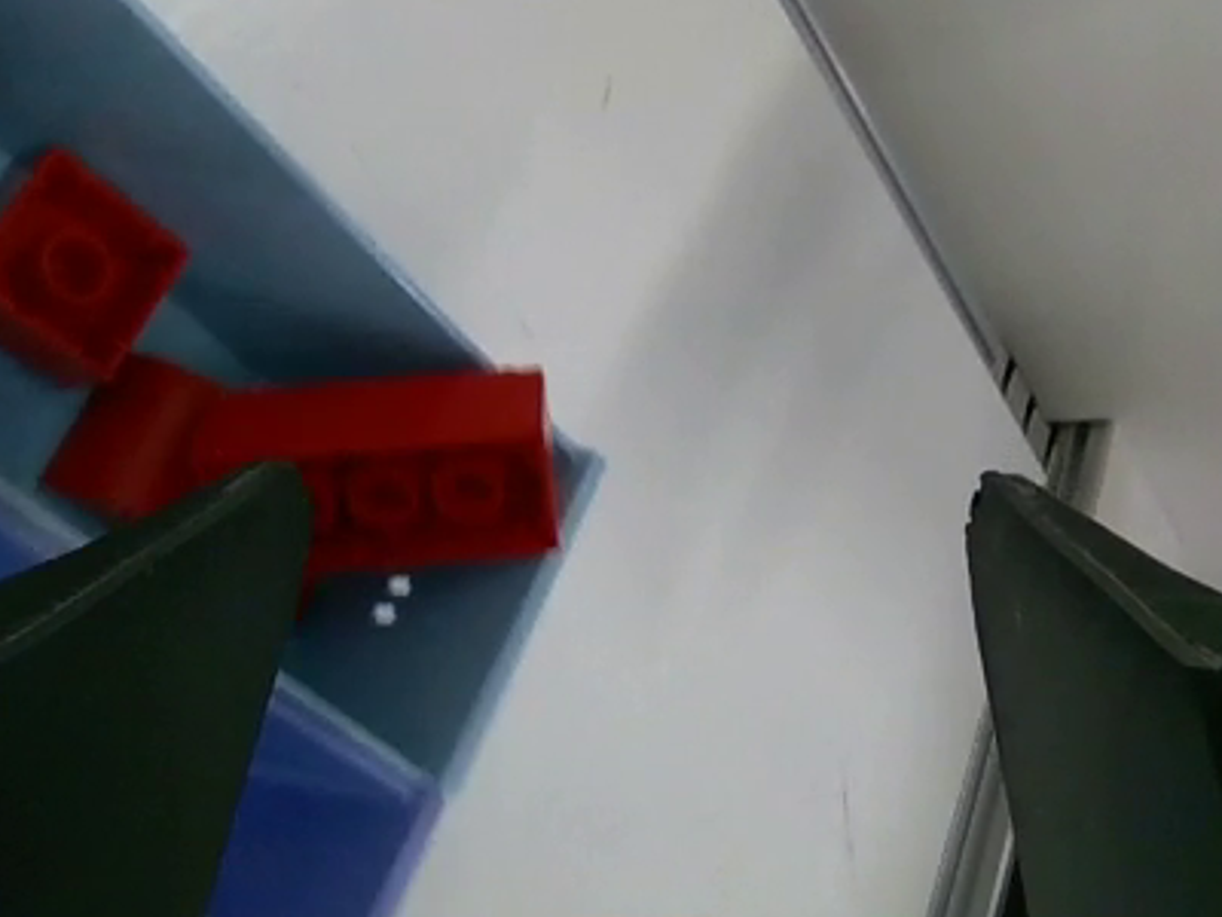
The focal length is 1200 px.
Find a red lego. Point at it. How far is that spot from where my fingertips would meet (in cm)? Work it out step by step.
Where the fingertips would meet: at (620, 497), depth ~ 14.9 cm
Red lego: at (74, 267), depth ~ 22.1 cm
Forward = object depth - fingertip depth = 22.1 - 14.9 = 7.2 cm
Right of the fingertips ~ -10.4 cm
Down from the fingertips ~ -3.4 cm
Total distance = sqrt(forward**2 + right**2 + down**2) = sqrt(7.2**2 + (-10.4)**2 + (-3.4)**2) = 13.1 cm
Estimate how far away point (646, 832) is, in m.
0.354
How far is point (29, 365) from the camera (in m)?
0.224
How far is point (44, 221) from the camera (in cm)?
21.7
